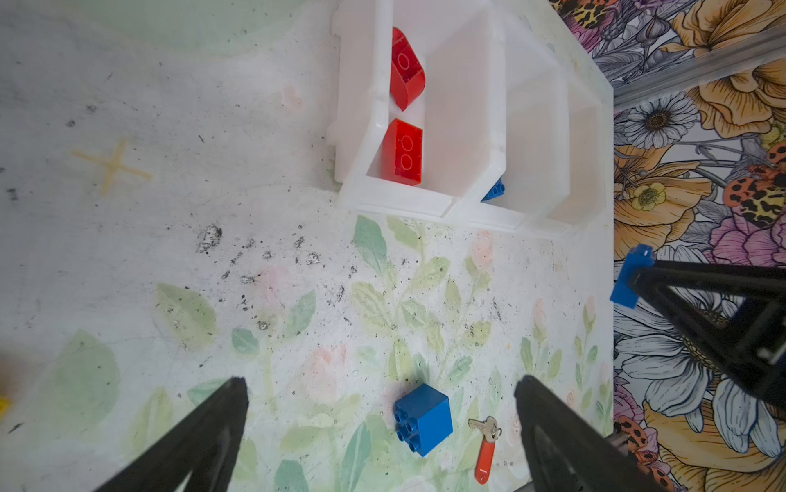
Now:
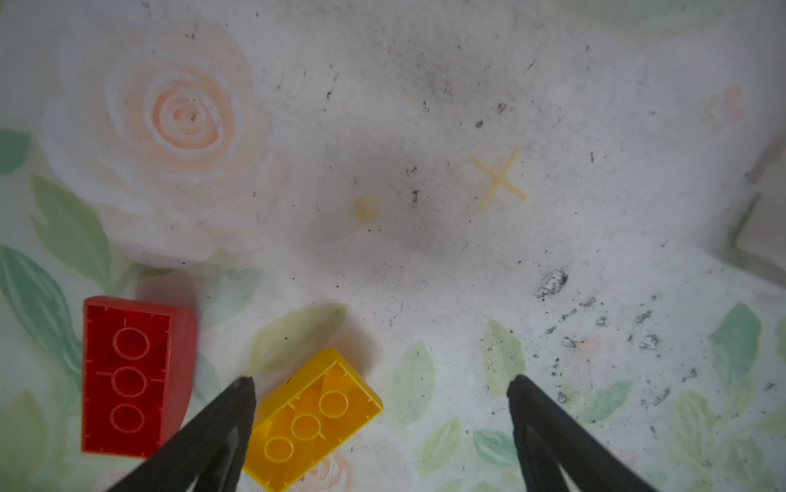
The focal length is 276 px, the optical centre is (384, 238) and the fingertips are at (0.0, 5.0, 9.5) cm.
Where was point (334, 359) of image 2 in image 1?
out of view
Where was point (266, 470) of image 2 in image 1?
out of view
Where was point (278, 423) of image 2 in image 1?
out of view
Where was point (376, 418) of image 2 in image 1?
[48, 436]
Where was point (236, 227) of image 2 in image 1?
out of view
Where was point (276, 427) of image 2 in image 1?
out of view
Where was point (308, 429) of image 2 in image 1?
out of view
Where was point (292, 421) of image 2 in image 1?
out of view
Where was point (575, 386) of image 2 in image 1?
[269, 311]
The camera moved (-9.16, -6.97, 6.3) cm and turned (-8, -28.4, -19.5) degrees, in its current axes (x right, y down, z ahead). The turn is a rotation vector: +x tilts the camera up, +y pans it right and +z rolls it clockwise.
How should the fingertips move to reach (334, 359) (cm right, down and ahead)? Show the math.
Match in image 1: out of view, so can't triangulate
Estimated depth ≈ 11.8 cm
Right of the camera ≈ -2.1 cm
Down from the camera ≈ 4.8 cm
Offset = (right, down, depth) − fingertips = (-2.1, 4.8, 11.8) − (0.0, 5.0, 9.5) = (-2.1, -0.2, 2.3) cm
Would the fingertips close on that exact spot? no
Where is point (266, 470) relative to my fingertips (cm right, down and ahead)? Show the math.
Match in image 1: out of view, so can't triangulate
Estimated depth ≈ 12.3 cm
Right of the camera ≈ -5.2 cm
Down from the camera ≈ 9.7 cm
Offset = (right, down, depth) − fingertips = (-5.2, 9.7, 12.3) − (0.0, 5.0, 9.5) = (-5.2, 4.7, 2.8) cm
Would the fingertips close on that exact spot? no
